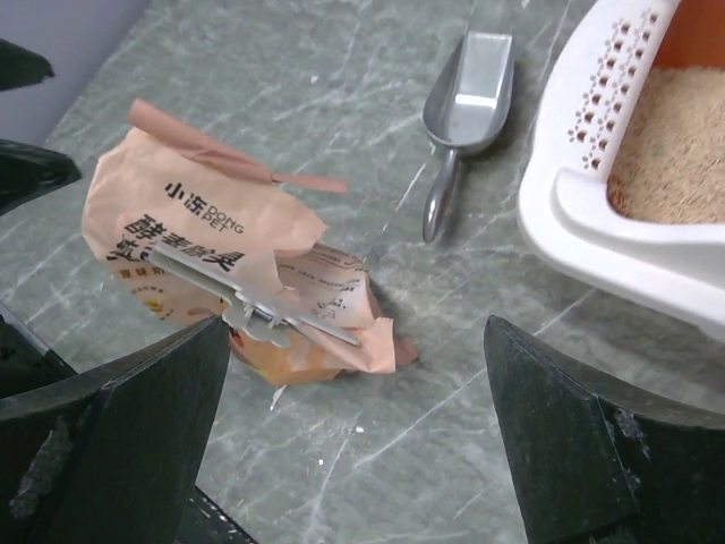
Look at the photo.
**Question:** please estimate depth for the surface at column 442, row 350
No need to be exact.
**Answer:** 41 centimetres

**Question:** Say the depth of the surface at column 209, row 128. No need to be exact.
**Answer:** 55 centimetres

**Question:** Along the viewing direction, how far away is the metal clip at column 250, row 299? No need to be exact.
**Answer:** 28 centimetres

